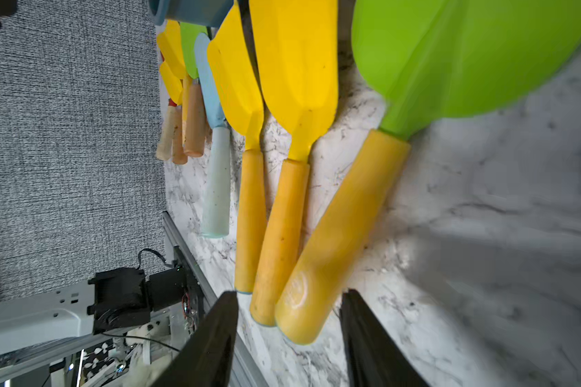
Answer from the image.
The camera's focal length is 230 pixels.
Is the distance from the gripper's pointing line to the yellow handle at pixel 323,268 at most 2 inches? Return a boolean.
true

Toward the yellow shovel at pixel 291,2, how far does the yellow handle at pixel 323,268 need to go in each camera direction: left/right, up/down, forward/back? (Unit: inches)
0.5 left, 5.0 up and 1.2 forward

